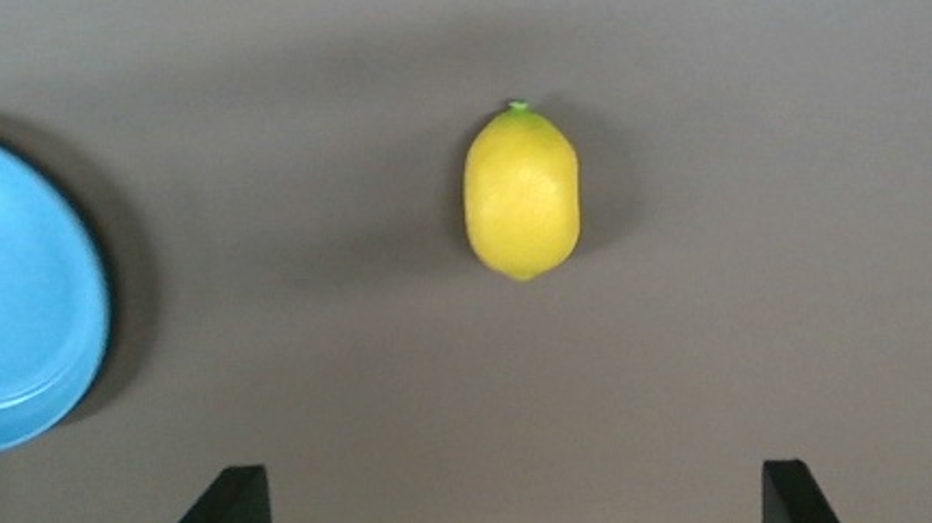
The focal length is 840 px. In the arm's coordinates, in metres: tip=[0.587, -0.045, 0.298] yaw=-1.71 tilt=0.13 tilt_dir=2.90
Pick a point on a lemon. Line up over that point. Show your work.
Lemon: pixel (522, 165)
Spot straight below the gripper: (553, 165)
Gap right in the image: about -0.014 m
Gap up in the image: about 0.002 m
Image right, in the arm's axes = (cos(yaw), sin(yaw)) = (cos(-1.71), sin(-1.71)) = (-0.139, -0.990)
Image up, in the arm's axes = (-sin(yaw), cos(yaw)) = (0.990, -0.139)
Move = gap right * image right + gap up * image up = -0.014 * (-0.139, -0.990) + 0.002 * (0.990, -0.139) = (0.004, 0.014) m
New position = tip + move = (0.587, -0.045) + (0.004, 0.014) = (0.591, -0.031) m
Distance to move = sqrt(0.004^2 + 0.014^2) = 0.015 m
Already lined up (within 0.02 m)? 0.015 < 0.02, so yes
